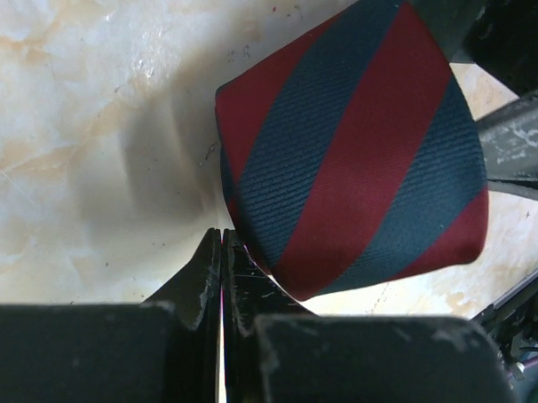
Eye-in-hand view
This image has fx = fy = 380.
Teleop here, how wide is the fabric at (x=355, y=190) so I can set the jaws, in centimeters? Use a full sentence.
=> The fabric at (x=355, y=190) is roughly 6.9 cm across.
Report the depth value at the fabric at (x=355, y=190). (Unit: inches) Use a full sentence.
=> The depth of the fabric at (x=355, y=190) is 4.0 in.
